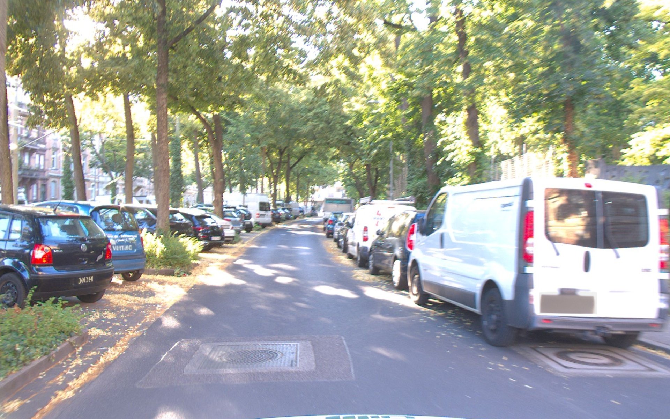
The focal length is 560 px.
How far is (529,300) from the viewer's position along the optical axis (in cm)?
614

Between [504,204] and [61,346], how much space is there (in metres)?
5.18

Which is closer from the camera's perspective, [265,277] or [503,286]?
[503,286]

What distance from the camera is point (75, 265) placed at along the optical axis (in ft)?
27.2

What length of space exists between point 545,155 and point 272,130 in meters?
22.8

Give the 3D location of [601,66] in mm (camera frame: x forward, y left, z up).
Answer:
(13412, -6205, 3157)

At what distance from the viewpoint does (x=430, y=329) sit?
7730mm

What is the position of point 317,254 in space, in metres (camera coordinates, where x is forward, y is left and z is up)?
(21.01, 0.86, -1.72)

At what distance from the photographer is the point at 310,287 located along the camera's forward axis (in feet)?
39.1

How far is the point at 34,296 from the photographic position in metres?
7.80

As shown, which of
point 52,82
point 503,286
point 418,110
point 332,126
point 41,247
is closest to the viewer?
point 503,286

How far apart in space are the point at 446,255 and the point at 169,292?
19.0ft

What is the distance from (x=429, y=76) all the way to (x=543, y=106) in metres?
3.73

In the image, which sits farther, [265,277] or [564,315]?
[265,277]

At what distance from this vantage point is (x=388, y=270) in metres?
14.0

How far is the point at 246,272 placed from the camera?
15.0 m

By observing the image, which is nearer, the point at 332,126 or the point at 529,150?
the point at 332,126

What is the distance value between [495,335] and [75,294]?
5.93 metres

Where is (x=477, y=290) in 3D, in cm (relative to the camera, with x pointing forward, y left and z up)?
(733, -179, -104)

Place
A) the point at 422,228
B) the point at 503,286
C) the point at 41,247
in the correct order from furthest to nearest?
the point at 422,228, the point at 41,247, the point at 503,286

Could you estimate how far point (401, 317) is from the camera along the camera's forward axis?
8.56m

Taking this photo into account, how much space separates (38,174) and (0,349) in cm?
7162

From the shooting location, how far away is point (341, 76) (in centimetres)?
1512
